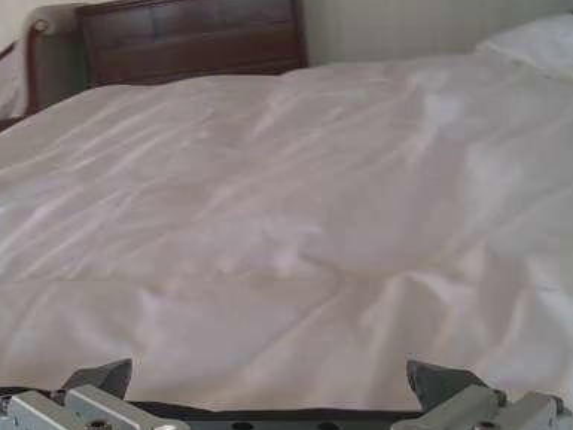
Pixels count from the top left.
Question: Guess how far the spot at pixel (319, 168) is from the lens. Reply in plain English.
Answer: Roughly 70.9 centimeters.

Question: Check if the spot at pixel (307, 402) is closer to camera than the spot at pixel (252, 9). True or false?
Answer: true

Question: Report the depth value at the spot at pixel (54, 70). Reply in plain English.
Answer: I'd estimate 297.8 centimeters.

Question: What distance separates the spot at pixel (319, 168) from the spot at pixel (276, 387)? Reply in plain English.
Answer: About 39.0 centimeters, straight-line.

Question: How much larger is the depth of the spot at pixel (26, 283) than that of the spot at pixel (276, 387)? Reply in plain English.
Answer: Roughly 13.3 centimeters.

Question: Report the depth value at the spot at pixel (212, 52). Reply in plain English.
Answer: Roughly 299.6 centimeters from the viewpoint.

